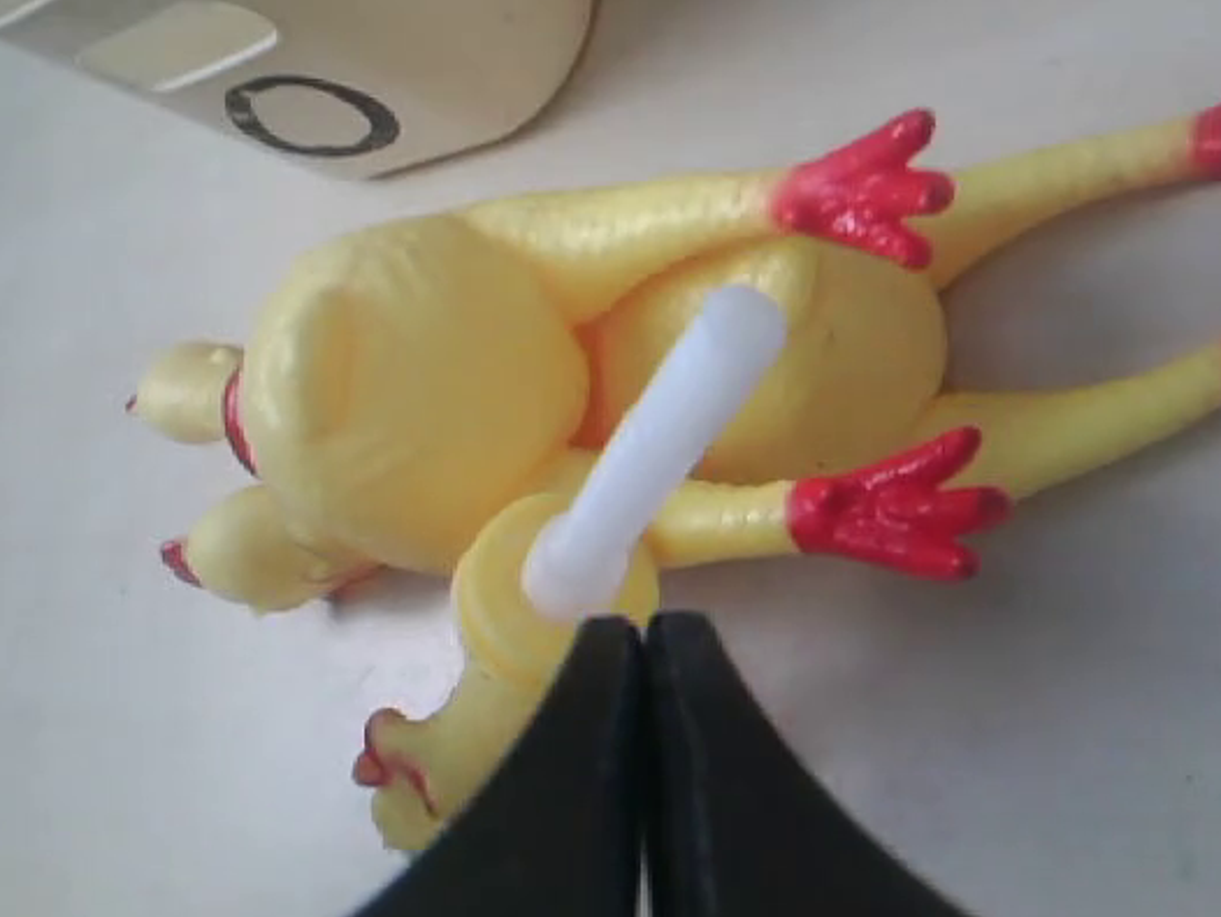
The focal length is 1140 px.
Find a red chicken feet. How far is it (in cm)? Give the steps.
Pixel: (887, 516)
Edges: (880, 462), (918, 575)
Size in the image = √((918 − 880)² + (575 − 462)²) = 119 px
True size ≈ 2.1 cm
Distance from the camera = focal length × true size ÷ size in the image = 1140 × 2.1 ÷ 119 = 20.1 cm
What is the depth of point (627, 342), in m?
0.26
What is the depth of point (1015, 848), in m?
0.25
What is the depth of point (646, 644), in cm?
10.8
